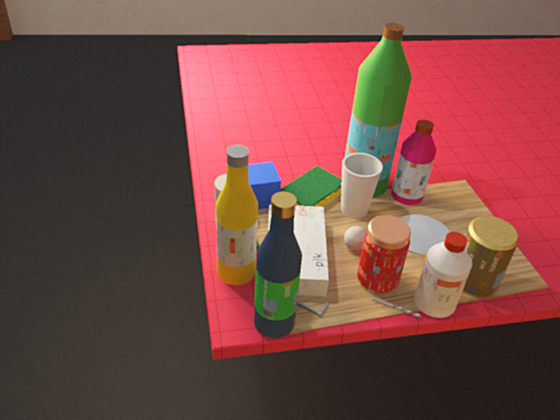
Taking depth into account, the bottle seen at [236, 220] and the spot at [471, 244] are 349 mm apart.
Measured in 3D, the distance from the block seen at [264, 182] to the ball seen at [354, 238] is 183 mm.
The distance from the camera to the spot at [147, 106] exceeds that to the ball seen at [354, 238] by 1855 mm.
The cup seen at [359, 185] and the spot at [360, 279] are 165 mm apart.
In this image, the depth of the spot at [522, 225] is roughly 1055 mm.
